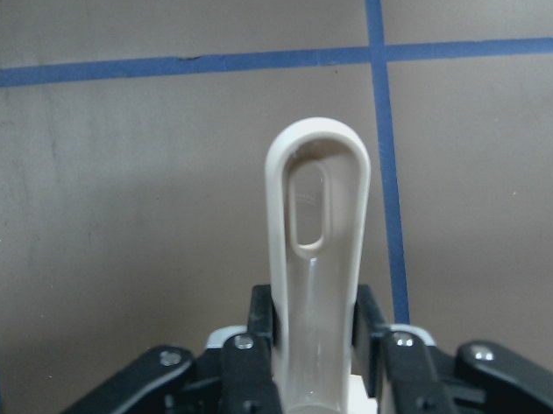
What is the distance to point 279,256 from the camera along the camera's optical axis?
0.14m

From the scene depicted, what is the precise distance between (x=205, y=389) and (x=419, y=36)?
9.11 inches

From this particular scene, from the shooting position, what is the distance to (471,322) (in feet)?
0.84

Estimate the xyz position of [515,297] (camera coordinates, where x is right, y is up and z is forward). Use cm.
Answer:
(15.2, -5.7, 25.7)

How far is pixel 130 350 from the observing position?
0.766ft

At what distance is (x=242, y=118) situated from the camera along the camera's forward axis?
0.24 metres

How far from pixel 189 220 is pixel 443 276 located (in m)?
0.16

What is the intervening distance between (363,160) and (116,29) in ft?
0.55

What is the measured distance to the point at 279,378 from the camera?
0.506ft

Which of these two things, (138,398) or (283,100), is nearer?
(138,398)

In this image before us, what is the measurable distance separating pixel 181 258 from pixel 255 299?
10.4 centimetres

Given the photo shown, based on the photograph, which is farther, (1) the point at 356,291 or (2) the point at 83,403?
(1) the point at 356,291

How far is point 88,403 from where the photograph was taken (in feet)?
0.28

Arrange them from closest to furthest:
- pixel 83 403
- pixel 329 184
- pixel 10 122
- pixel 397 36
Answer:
1. pixel 83 403
2. pixel 329 184
3. pixel 10 122
4. pixel 397 36

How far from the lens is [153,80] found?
0.756 feet

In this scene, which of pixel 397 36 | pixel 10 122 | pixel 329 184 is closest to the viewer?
pixel 329 184

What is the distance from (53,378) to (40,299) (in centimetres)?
4.5

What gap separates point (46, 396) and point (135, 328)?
0.06 metres

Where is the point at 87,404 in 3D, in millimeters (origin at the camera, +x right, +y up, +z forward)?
(-40, -41, 86)

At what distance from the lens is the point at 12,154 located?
0.22 metres

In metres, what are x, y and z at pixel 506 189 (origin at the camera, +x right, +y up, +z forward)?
(0.144, 0.011, 0.254)

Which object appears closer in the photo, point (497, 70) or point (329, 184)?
point (329, 184)

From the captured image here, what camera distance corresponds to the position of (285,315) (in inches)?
5.68
